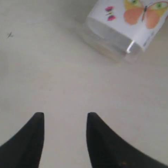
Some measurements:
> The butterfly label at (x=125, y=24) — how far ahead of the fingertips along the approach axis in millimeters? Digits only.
47
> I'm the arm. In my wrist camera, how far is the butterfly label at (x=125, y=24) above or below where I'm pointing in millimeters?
64 up
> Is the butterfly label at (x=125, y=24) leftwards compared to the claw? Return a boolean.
false
